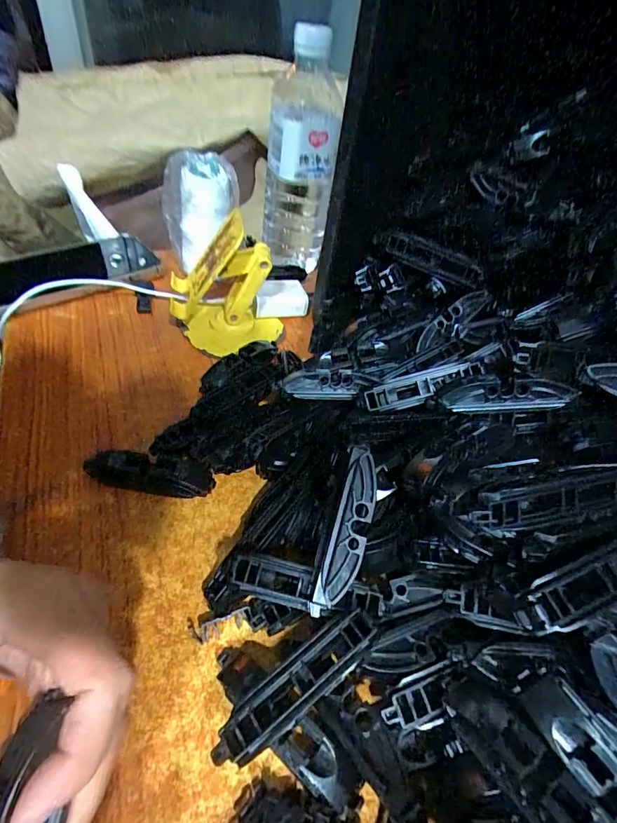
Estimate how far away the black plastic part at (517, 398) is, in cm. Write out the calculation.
Endpoints: (439, 398), (578, 394)
Actual size ≈ 8.0 cm
Size in pixels = sqrt((578 - 439)^2 + (398 - 394)^2) = 139 px
Focal length ≈ 420 px
Distance from the camera = focal length * actual size / size in pixels = 420 * 8.0 / 139 = 24.2 cm
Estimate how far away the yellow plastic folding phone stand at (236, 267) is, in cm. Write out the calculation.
Endpoints: (234, 209), (234, 352)
Actual size ≈ 12.4 cm
Size in pixels = 352 - 209 = 143 px
Distance from the camera = focal length * actual size / size in pixels = 420 * 12.4 / 143 = 36.4 cm
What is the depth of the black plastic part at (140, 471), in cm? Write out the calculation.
Endpoints: (83, 463), (215, 485)
Actual size ≈ 8.5 cm
Size in pixels = sqrt((215 - 83)^2 + (485 - 463)^2) = 134 px
Distance from the camera = focal length * actual size / size in pixels = 420 * 8.5 / 134 = 26.6 cm
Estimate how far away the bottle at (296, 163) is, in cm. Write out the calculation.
Endpoints: (318, 23), (284, 266)
Actual size ≈ 25.3 cm
Size in pixels = sqrt((318 - 284)^2 + (266 - 23)^2) = 245 px
Distance from the camera = focal length * actual size / size in pixels = 420 * 25.3 / 245 = 43.4 cm
